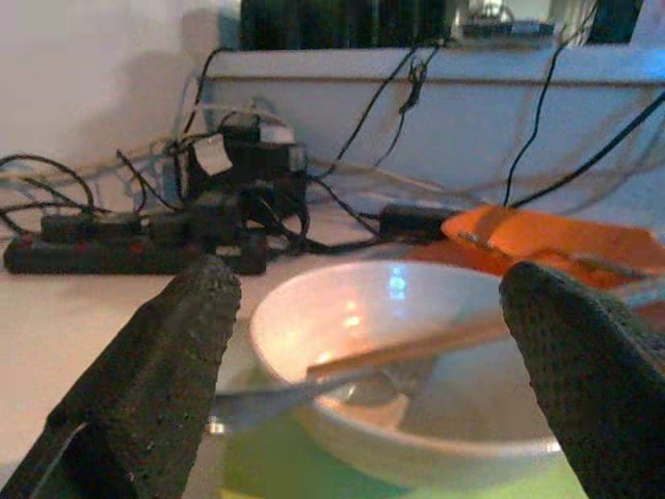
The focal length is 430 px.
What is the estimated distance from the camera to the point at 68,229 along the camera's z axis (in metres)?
0.414

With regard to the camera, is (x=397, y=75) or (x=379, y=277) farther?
(x=397, y=75)

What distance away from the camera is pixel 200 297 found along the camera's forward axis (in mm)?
80

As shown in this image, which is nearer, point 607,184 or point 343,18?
point 607,184

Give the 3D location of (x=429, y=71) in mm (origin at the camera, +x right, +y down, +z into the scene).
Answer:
(120, -228, 523)

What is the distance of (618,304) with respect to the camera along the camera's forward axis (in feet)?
0.241

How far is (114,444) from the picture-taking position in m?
0.055

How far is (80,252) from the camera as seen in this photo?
402 mm

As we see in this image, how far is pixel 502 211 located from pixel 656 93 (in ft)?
0.653

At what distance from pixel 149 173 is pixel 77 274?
26.7cm

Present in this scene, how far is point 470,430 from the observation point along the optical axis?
0.200 meters

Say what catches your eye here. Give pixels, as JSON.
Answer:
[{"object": "bowl", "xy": [415, 364]}]

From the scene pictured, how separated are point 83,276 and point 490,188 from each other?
18.68 inches

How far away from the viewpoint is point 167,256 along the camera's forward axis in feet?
1.338

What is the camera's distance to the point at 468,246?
34.5 cm

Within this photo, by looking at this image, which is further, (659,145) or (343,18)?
(343,18)

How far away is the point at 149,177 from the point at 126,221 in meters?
0.237

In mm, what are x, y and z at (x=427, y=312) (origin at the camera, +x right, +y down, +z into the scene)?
(56, 36, 250)
